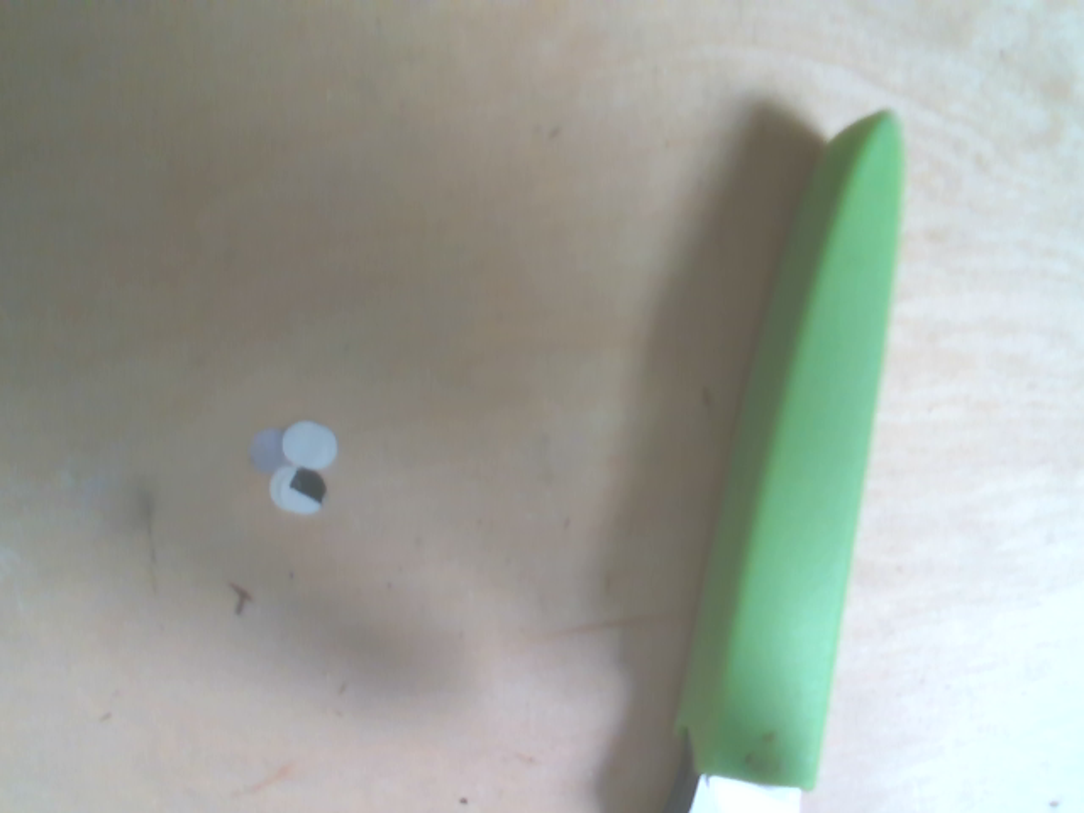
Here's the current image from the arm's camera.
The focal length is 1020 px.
For a two-finger grasp, how wide is the lime-green blade cover located at (757, 681) (millimeters)? Reply in plain English.
About 22 millimetres across.
How big is the lime-green blade cover located at (757, 681) along its longest side (millimeters)? Reply in plain English.
It comes to about 115 millimetres.
